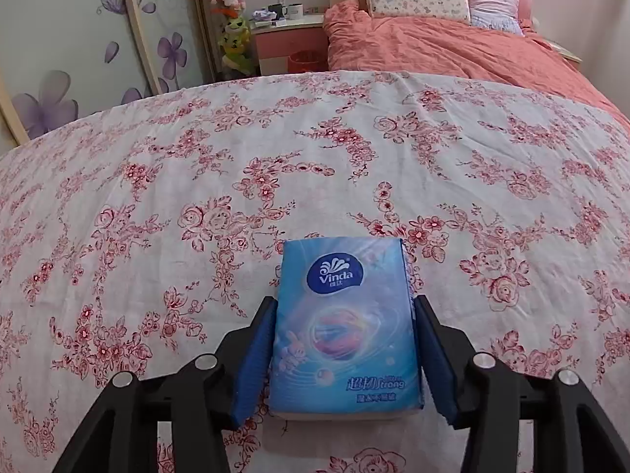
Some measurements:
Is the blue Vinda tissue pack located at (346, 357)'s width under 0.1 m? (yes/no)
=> Yes
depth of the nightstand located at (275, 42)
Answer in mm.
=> Looks like 1487 mm.
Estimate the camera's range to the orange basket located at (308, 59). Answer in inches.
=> About 60.7 in.
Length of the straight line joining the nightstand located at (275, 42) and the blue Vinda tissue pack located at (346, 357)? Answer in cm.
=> It's about 185.0 cm.
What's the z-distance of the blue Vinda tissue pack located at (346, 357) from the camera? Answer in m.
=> That's 0.093 m.
